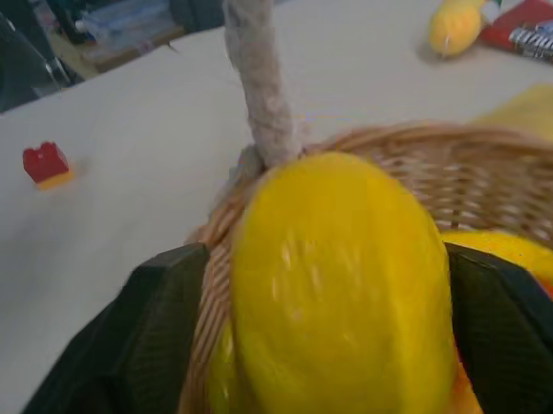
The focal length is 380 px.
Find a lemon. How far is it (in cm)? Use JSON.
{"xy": [342, 313], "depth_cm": 6.9}
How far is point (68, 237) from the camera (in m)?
0.33
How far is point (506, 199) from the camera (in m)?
0.20
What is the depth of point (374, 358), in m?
0.07
